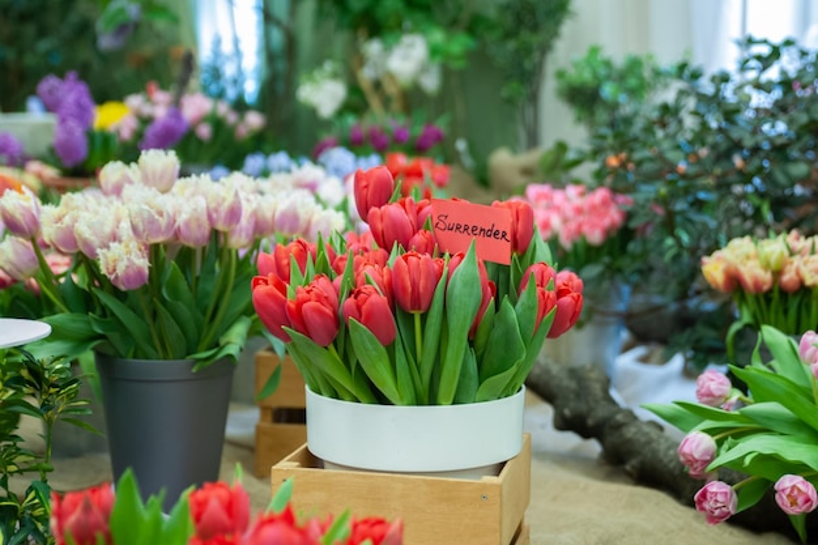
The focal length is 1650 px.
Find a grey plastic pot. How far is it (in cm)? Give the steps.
Pixel: (165, 421)
Opposite edges: (145, 360), (186, 488)
Apparent size = sqrt((186 - 145)^2 + (488 - 360)^2) = 134 px
Real size ≈ 19.4 cm
Distance from the camera = focal length * real size / apparent size = 1650 * 19.4 / 134 = 238.9 cm
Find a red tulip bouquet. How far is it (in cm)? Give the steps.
Pixel: (417, 299)
Opposite edges: (255, 307), (582, 294)
Apparent size = sqrt((582 - 255)^2 + (307 - 294)^2) = 327 px
Real size ≈ 38.8 cm
Distance from the camera = focal length * real size / apparent size = 1650 * 38.8 / 327 = 195.8 cm
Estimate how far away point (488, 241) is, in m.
2.031
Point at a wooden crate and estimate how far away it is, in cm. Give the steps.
Pixel: (278, 413)
Opposite edges: (267, 476), (286, 356)
Apparent size = sqrt((286 - 267)^2 + (476 - 356)^2) = 121 px
Real size ≈ 20.3 cm
Distance from the camera = focal length * real size / apparent size = 1650 * 20.3 / 121 = 276.8 cm
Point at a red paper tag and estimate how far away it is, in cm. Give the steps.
Pixel: (472, 228)
Opposite edges: (431, 213), (510, 243)
Apparent size = sqrt((510 - 431)^2 + (243 - 213)^2) = 85 px
Real size ≈ 10.3 cm
Distance from the camera = focal length * real size / apparent size = 1650 * 10.3 / 85 = 199.9 cm
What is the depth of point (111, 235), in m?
2.260
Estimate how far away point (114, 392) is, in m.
2.387
